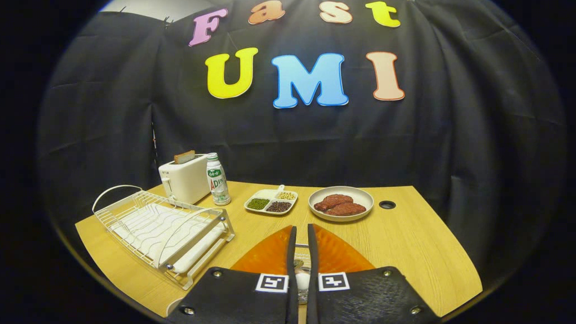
Distance of pixel (355, 173) from camera < 200 cm? Answer yes or no.
Answer: Yes.
Judging by depth only, is pixel (322, 208) nearer to the viewer than pixel (431, 172)? Answer yes or no.
Answer: Yes.
Estimate the camera's range to pixel (184, 38). Tell me briefly.
Answer: Seen from the camera, pixel (184, 38) lies at a depth of 75.8 cm.
Is pixel (348, 69) nearer than 100 cm to the camera or not? Answer yes or no.
Answer: Yes.
